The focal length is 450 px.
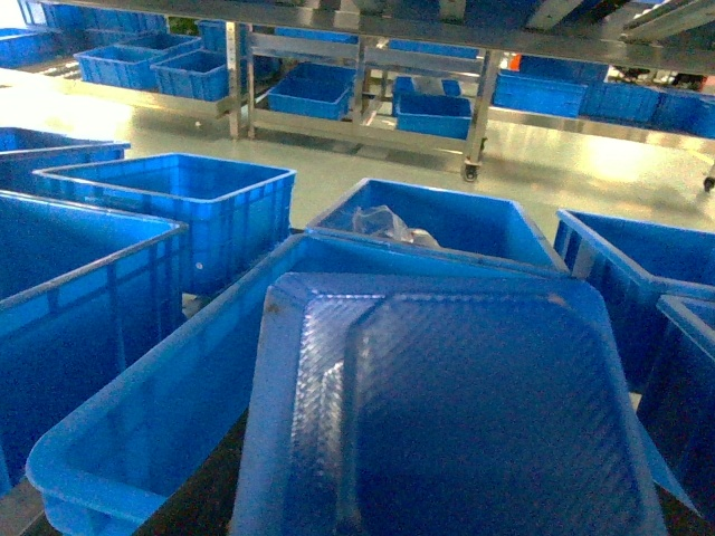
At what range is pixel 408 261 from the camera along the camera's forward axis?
1.882 ft

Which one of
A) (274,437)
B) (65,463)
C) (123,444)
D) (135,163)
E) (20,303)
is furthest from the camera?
(135,163)

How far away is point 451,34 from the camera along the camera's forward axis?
79.6cm

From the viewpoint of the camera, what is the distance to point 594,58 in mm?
782

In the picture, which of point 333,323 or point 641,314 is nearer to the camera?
point 333,323

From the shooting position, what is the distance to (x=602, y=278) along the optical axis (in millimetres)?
692

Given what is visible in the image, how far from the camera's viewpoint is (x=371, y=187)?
1.001 m

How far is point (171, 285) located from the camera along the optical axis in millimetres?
544

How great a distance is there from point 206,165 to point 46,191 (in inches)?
15.47

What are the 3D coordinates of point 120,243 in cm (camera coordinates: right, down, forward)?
(-31.9, -4.4, 58.1)

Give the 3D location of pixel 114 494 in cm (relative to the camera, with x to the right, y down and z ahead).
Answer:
(-10.8, 9.3, 19.2)

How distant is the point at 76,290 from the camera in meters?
0.392

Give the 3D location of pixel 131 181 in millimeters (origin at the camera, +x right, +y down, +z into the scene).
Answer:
(-484, -198, 923)

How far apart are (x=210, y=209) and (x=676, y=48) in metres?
0.800

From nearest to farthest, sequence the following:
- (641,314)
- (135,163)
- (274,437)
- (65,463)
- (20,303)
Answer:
(274,437), (65,463), (20,303), (641,314), (135,163)

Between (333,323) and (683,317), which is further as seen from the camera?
(683,317)

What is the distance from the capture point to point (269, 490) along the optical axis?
0.068 metres

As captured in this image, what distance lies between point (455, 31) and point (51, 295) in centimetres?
74.3

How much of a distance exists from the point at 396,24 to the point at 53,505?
2.779ft

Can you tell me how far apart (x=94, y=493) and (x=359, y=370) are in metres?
0.176

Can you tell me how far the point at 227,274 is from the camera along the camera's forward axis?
75.9 cm

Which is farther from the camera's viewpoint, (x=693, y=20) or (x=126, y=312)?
(x=693, y=20)

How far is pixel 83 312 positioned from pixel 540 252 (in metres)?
0.578
